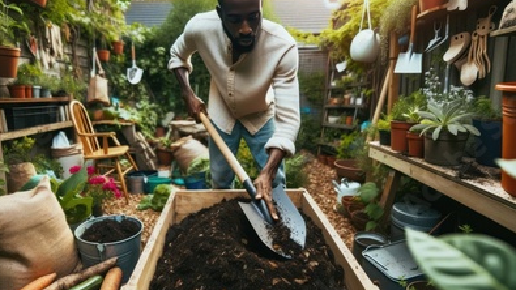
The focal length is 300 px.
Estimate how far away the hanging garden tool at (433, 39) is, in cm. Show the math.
Opposite edges: (439, 22), (428, 52)
Actual size across the view ≈ 26.5 cm
Size in the image = √((439 - 428)² + (52 - 22)²) = 32 px
Depth = focal length × actual size / size in the image = 300 × 26.5 / 32 = 248.4 cm
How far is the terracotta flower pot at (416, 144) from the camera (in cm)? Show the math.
Opposite edges: (415, 132), (415, 157)
Actual size across the view ≈ 15.5 cm
Size in the image = 157 - 132 = 25 px
Depth = focal length × actual size / size in the image = 300 × 15.5 / 25 = 186.0 cm
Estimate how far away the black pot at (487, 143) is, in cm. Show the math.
Opposite edges: (487, 120), (487, 165)
Actual size across the view ≈ 23.0 cm
Size in the image = 165 - 120 = 45 px
Depth = focal length × actual size / size in the image = 300 × 23.0 / 45 = 153.3 cm
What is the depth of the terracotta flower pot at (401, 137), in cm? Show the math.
Opposite edges: (401, 121), (402, 153)
Actual size across the view ≈ 21.6 cm
Size in the image = √((402 - 401)² + (153 - 121)²) = 32 px
Depth = focal length × actual size / size in the image = 300 × 21.6 / 32 = 202.5 cm
